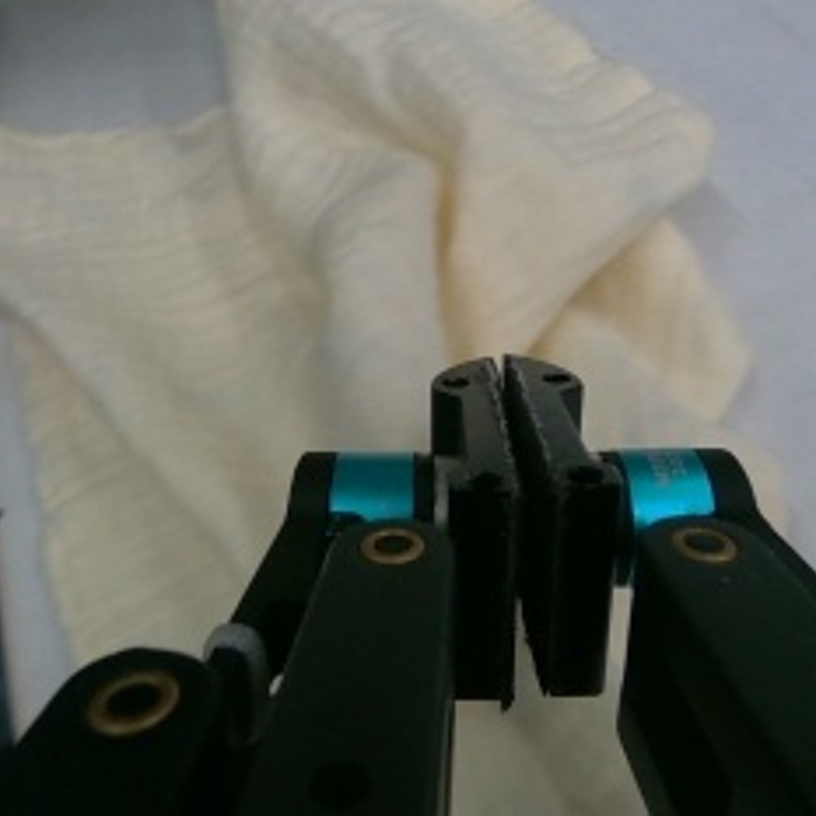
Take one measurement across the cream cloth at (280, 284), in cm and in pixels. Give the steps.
Physical size ≈ 19.1 cm
Edge pixels: (21, 390), (699, 114)
Size in pixels = √((699 − 21)² + (390 − 114)²) = 732 px
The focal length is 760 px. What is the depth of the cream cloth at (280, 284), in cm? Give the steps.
Depth = focal length × physical size ÷ size in pixels = 760 × 19.1 ÷ 732 = 19.8 cm
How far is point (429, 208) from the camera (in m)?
0.182
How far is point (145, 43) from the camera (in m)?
0.288
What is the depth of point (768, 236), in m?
0.188
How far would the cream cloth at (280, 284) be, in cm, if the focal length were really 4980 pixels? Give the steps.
Depth = focal length × physical size ÷ size in pixels = 4980 × 19.1 ÷ 732 = 129.9 cm
